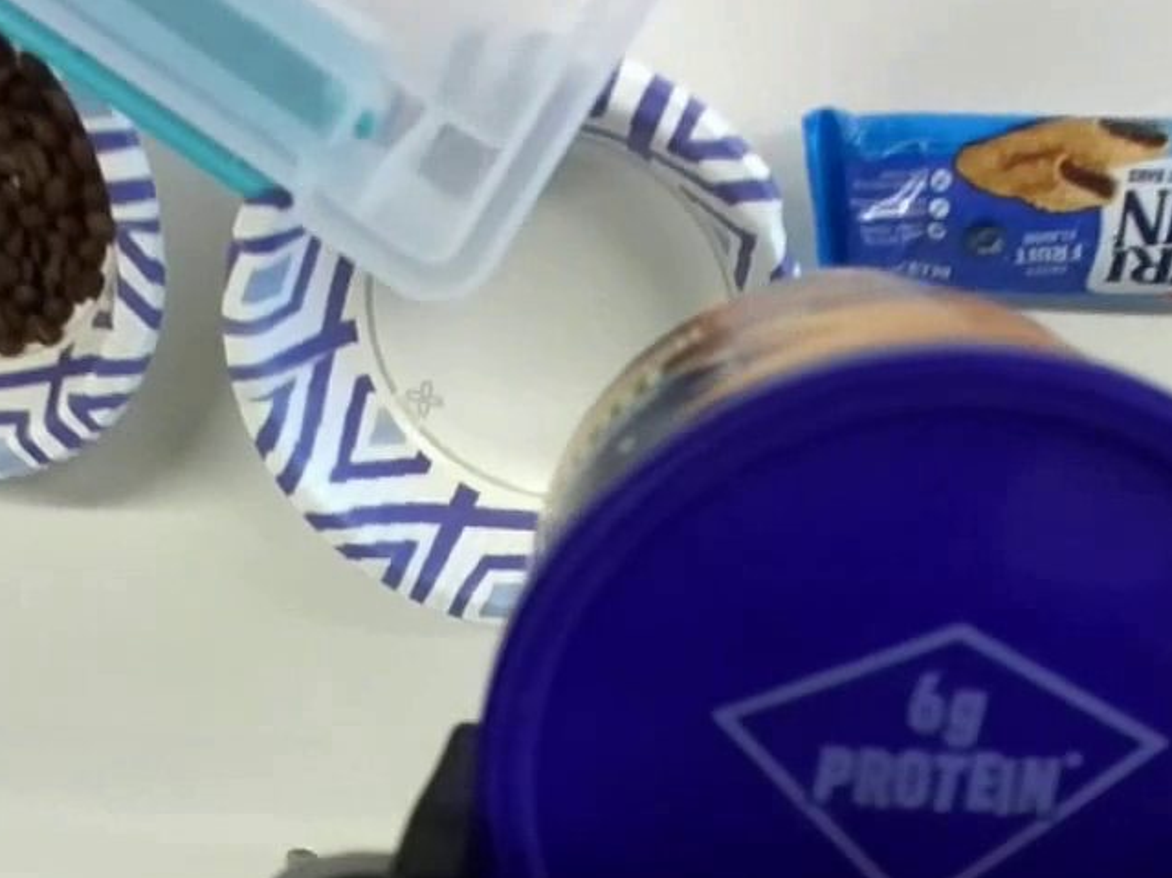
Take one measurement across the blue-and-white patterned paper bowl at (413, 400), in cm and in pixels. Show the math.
Physical span ≈ 14.0 cm
Edges: (298, 504), (657, 75)
Apparent span = √((657 - 298)² + (504 - 75)²) = 559 px
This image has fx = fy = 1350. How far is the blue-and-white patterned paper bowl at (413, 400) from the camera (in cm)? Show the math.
Depth = focal length · physical span / apparent span = 1350 · 14.0 / 559 = 33.8 cm
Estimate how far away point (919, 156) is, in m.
0.309
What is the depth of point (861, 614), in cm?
12.1
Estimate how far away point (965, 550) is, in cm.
11.8
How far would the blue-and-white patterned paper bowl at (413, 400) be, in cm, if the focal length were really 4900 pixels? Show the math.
Depth = focal length · physical span / apparent span = 4900 · 14.0 / 559 = 122.7 cm
